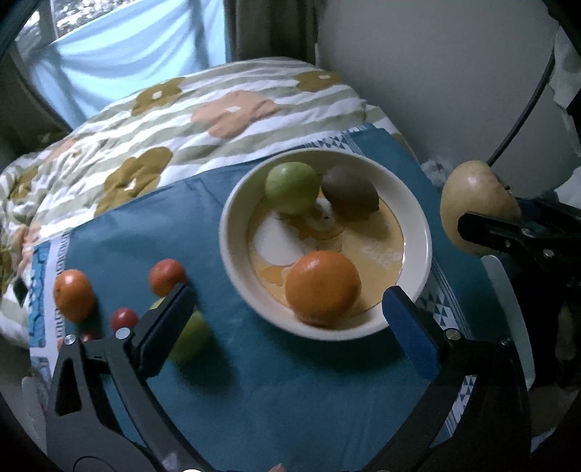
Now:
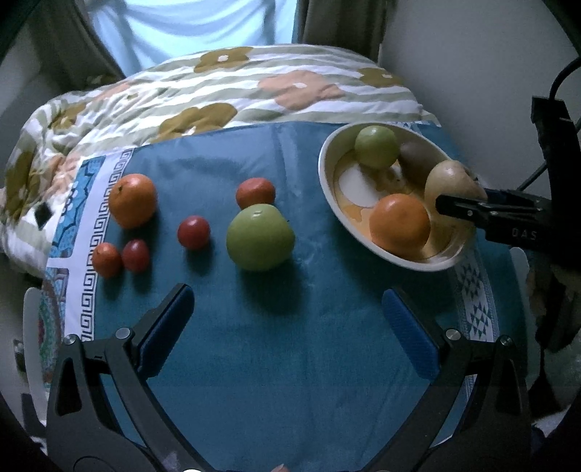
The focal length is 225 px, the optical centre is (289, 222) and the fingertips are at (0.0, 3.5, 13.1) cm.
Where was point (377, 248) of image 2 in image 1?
[294, 324]
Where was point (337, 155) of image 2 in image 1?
[248, 209]
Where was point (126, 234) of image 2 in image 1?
[78, 326]
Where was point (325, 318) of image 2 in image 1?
[260, 391]
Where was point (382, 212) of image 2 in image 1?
[296, 282]
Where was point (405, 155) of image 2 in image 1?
[328, 187]
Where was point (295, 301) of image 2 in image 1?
[227, 380]
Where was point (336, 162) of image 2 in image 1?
[248, 217]
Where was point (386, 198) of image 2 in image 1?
[304, 259]
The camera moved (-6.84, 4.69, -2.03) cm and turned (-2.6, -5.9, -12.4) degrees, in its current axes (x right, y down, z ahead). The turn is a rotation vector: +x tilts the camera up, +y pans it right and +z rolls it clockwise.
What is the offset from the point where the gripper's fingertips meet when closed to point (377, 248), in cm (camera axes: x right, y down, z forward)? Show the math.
Match in image 1: (294, 324)
Lens distortion: too large to triangulate
Estimated depth ~ 17.2 cm
Right of the camera ~ 7.2 cm
Down from the camera ~ 2.1 cm
Offset = (right, down, depth) - fingertips = (7.2, 2.1, 17.2) - (0.0, 3.5, 13.1) = (7.2, -1.4, 4.1) cm
Between the fingers? no
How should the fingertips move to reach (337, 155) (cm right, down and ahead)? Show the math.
Match in image 1: (248, 209)
Lens distortion: small
Without the rotation = (248, 209) rotated by (2.6, 5.9, 12.4) degrees = (276, 193)
Disparity in x = 276 - 337 = -61 px
Pixels from centre = 276 - 289 = -13 px
Depth = (focal length * move right - pixels from centre * move ahead) / disparity = (225 * (-6.84) - (-13) * (-2.03)) / (-61) = (-1539 - 26.39) / (-61) = -1565.39 / (-61) = 25.7 cm
Right of the camera ~ 5.8 cm
Down from the camera ~ -8.0 cm
Offset = (right, down, depth) - fingertips = (5.8, -8.0, 25.7) - (0.0, 3.5, 13.1) = (5.8, -11.5, 12.6) cm
Between the fingers? no
